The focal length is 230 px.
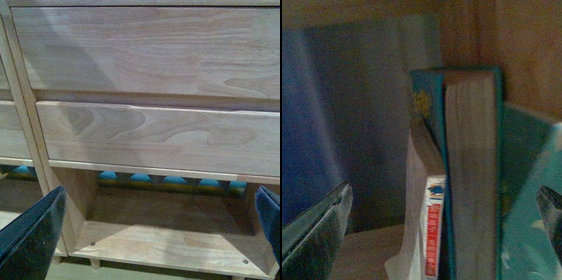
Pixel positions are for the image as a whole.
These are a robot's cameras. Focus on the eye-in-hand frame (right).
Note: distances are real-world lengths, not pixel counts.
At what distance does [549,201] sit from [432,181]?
4.14 inches

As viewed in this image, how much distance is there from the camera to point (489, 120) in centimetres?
19.0

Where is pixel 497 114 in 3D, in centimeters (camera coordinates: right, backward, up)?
(6.2, -19.0, 2.1)

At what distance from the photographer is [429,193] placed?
0.191 m

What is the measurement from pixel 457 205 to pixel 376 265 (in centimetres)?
22.7

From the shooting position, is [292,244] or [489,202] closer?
[292,244]

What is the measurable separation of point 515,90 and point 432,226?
0.433 ft

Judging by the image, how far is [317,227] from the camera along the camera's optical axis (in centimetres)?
7.4

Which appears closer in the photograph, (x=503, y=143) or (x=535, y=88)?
(x=535, y=88)

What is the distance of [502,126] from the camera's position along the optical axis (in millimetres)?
193

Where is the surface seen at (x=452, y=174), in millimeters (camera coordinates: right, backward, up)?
(26, -200, -29)

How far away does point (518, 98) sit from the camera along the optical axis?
179mm

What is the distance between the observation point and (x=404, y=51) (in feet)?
1.512

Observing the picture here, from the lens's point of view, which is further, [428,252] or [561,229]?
[428,252]

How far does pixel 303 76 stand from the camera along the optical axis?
1.440 feet

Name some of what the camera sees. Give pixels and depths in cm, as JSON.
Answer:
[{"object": "thin whitish book", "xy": [426, 227], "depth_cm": 20.2}, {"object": "teal-covered book", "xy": [470, 175], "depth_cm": 20.2}]

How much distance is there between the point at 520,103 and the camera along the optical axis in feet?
0.579
